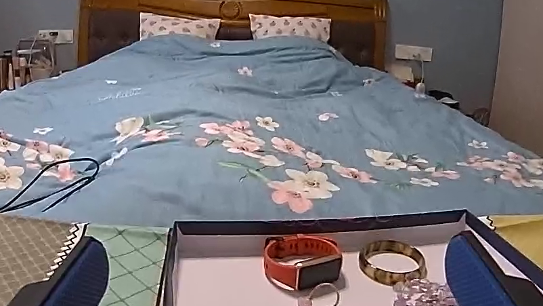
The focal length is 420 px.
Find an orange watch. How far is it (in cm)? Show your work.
Location: (315, 273)
Endpoints: (263, 262), (341, 262)
Span in pixels = 341 - 263 = 78 px
Physical span ≈ 6.3 cm
Depth = focal length × physical span / span in pixels = 420 × 6.3 / 78 = 33.9 cm
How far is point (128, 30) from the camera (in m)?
2.222
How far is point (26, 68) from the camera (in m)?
2.150
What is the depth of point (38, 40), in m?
2.283
